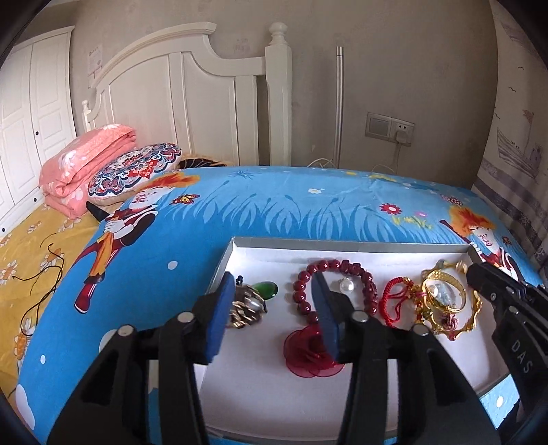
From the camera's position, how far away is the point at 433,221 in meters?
0.270

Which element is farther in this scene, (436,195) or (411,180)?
(411,180)

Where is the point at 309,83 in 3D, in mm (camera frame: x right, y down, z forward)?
(123, -482, 594)

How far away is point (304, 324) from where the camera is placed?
0.159 meters

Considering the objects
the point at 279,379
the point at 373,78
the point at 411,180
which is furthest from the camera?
the point at 373,78

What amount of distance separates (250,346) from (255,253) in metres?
0.091

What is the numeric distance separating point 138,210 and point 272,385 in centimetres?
32.0

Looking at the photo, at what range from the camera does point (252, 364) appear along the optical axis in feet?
0.436

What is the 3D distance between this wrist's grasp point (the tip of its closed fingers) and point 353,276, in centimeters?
10.2

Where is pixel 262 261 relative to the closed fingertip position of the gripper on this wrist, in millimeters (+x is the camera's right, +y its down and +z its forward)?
(-10, 1, 75)

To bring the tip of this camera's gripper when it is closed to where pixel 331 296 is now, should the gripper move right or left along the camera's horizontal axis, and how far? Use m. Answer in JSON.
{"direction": "right", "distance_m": 0.028}

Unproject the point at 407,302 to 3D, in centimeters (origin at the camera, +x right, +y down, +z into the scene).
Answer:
(12.7, 7.3, 16.2)

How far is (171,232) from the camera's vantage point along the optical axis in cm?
26.0

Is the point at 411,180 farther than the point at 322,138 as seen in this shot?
No

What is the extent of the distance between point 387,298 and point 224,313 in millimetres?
150

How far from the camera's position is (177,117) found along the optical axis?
0.767m

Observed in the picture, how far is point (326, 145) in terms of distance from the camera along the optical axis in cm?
70.5

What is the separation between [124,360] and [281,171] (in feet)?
1.249

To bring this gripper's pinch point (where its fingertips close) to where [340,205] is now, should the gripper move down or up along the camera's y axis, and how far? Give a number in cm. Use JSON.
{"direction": "up", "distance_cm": 6.5}

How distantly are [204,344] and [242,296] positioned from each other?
0.104 m

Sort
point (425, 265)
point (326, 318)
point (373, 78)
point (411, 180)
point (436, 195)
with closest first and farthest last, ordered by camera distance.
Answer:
point (326, 318) < point (425, 265) < point (436, 195) < point (411, 180) < point (373, 78)

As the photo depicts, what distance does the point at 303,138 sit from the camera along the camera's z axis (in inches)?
28.25

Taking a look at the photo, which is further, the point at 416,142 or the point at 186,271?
the point at 416,142

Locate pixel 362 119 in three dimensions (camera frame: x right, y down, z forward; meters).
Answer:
(0.302, -0.359, 0.609)

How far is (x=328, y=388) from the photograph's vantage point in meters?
0.115

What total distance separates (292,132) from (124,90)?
0.954 meters

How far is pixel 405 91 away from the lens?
1.615ft
